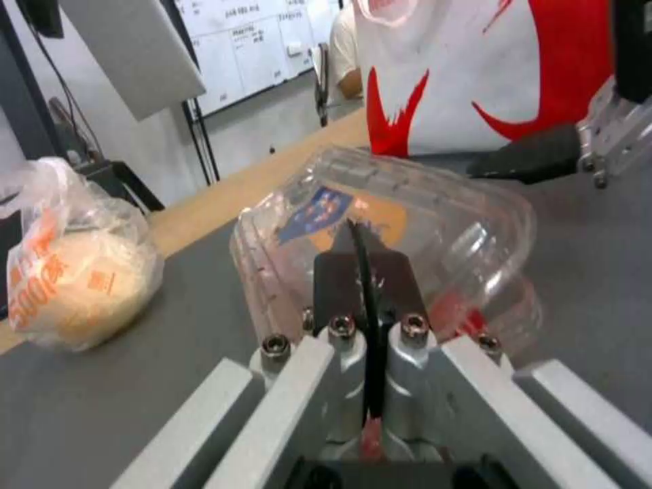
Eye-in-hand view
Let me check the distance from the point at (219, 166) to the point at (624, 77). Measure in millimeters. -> Roughly 2926mm in a straight line.
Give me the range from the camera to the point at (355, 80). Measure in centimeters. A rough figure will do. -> Around 194cm.
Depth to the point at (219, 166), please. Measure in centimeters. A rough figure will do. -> It's roughly 284cm from the lens.
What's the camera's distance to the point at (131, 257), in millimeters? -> Somewhere near 251mm.
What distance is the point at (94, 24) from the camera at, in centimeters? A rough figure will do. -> About 138cm.
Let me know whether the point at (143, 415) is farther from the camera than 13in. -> No.
